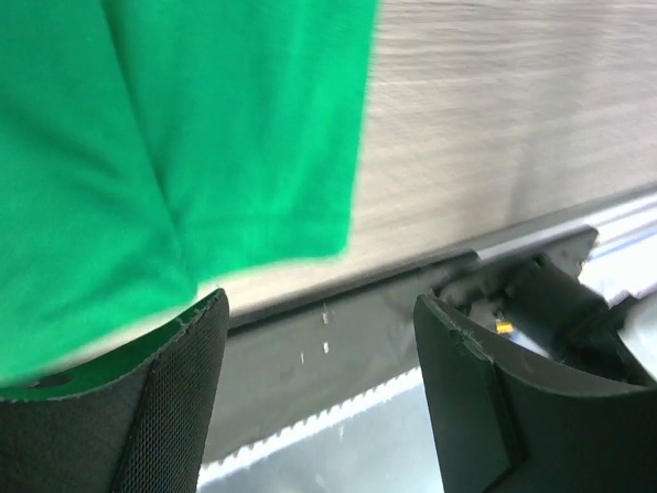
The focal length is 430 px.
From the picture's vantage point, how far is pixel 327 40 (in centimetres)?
18.3

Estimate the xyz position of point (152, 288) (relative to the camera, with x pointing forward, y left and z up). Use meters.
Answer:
(0.190, 0.077, -0.018)

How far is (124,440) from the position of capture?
0.072 m

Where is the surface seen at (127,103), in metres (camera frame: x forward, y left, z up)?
(0.158, 0.073, 0.052)

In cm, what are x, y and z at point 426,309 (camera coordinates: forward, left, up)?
(13.4, -3.0, -2.0)

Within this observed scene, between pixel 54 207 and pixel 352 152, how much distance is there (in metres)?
0.133

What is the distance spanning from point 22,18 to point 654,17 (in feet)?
1.203

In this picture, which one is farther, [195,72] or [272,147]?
[272,147]

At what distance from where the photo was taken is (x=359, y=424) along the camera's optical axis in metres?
0.376

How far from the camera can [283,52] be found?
0.581 ft

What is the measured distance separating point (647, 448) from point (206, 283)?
0.626 feet

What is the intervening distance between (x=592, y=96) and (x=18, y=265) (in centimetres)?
35.6

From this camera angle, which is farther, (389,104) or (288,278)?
(288,278)

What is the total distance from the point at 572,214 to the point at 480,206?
0.408ft

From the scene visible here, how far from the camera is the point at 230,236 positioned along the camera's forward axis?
205 mm

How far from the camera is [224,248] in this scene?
20.6cm

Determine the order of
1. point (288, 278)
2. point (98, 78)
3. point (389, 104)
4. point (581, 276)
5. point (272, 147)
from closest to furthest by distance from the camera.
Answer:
point (98, 78)
point (272, 147)
point (389, 104)
point (288, 278)
point (581, 276)

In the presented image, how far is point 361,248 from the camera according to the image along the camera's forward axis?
0.266 m

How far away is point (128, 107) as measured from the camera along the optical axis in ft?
0.521

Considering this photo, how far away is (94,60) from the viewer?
0.147 meters

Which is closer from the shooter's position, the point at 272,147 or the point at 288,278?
the point at 272,147

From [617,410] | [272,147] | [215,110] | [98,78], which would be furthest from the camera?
[272,147]

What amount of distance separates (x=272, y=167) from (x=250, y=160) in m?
0.011
